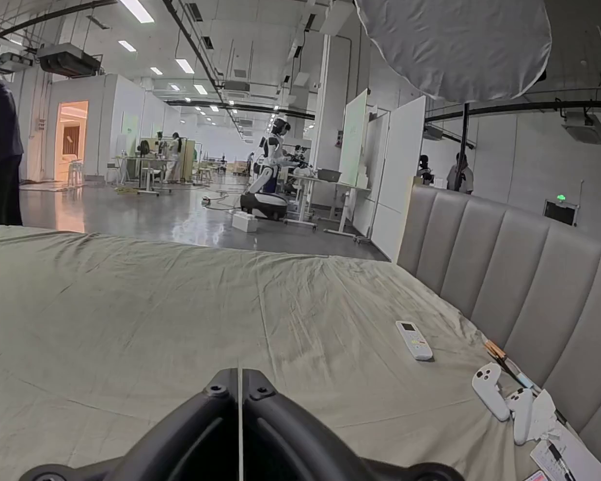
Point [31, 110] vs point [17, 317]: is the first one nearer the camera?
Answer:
no
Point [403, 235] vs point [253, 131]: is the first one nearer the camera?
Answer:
yes
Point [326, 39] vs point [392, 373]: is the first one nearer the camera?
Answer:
no
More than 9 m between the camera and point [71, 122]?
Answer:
no
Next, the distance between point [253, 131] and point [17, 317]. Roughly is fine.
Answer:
7.2 m
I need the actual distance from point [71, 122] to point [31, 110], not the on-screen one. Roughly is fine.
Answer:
1.2 m
